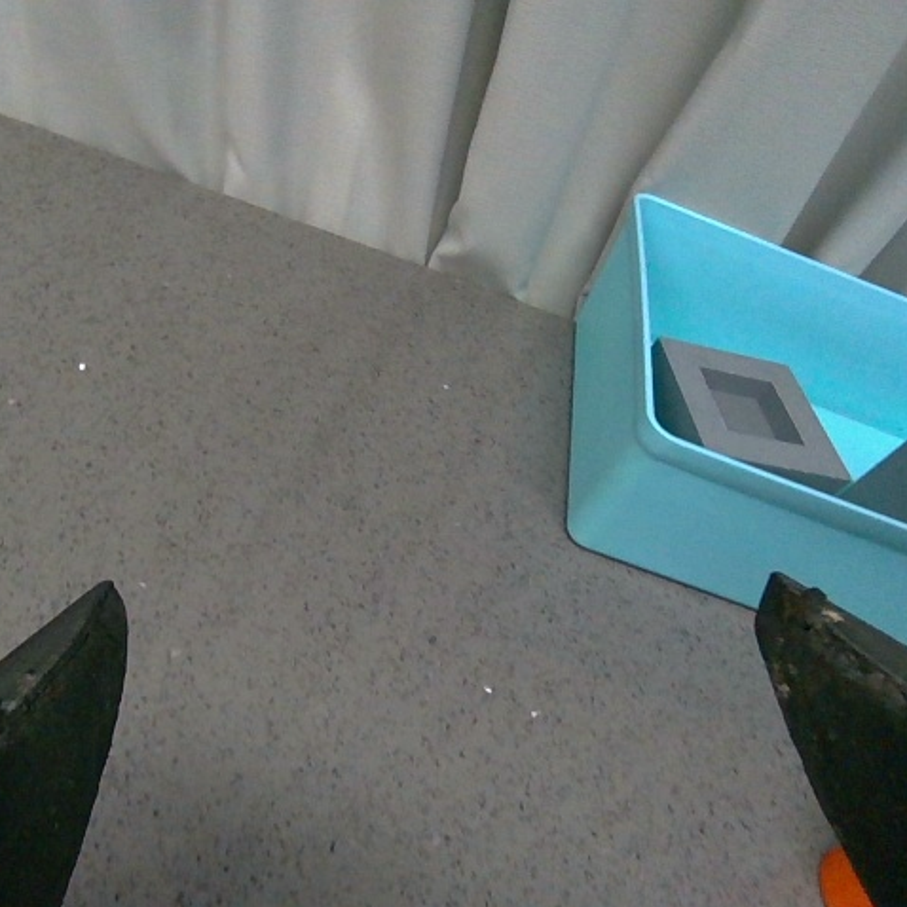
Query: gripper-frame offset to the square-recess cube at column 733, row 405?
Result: 200 millimetres to the right / 118 millimetres down / 309 millimetres forward
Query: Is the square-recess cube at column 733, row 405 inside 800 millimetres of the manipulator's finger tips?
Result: Yes
